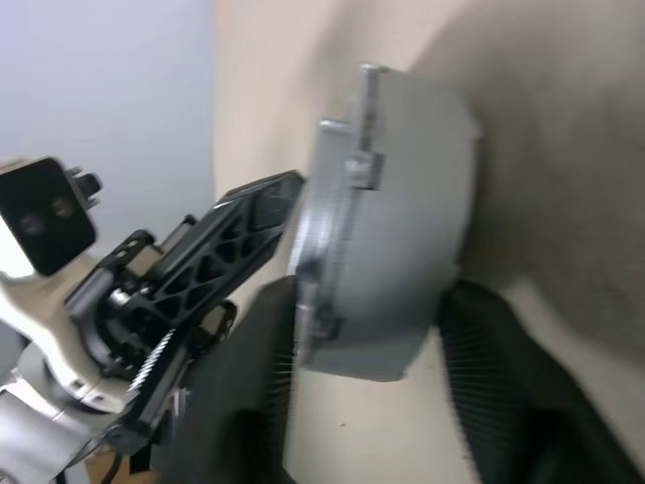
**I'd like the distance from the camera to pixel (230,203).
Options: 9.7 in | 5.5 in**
5.5 in

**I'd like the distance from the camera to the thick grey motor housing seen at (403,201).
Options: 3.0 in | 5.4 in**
3.0 in

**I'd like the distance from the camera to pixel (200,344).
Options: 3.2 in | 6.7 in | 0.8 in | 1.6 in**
6.7 in

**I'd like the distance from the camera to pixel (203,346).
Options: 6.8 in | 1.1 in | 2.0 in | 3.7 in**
6.8 in

